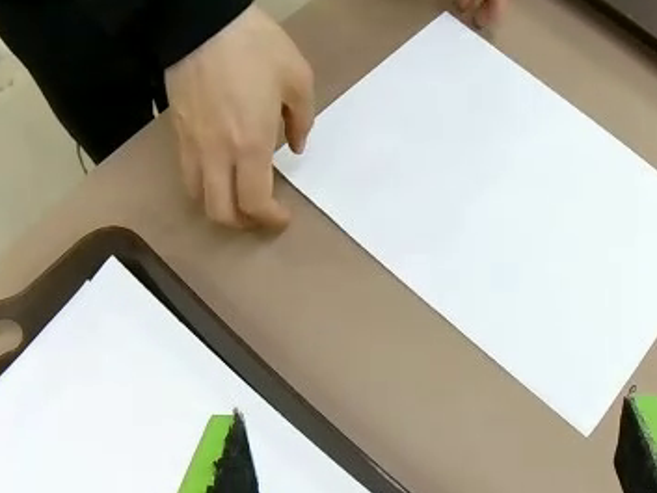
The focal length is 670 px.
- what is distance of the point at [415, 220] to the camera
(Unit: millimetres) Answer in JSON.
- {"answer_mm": 472}
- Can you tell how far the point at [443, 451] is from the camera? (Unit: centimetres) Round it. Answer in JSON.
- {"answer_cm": 41}
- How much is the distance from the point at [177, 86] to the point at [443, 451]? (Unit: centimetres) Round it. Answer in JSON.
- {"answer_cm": 28}
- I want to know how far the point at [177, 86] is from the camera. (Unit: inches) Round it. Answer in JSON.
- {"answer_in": 16}
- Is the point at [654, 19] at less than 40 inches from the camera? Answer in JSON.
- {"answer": true}
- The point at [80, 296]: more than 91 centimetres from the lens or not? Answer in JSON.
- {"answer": false}
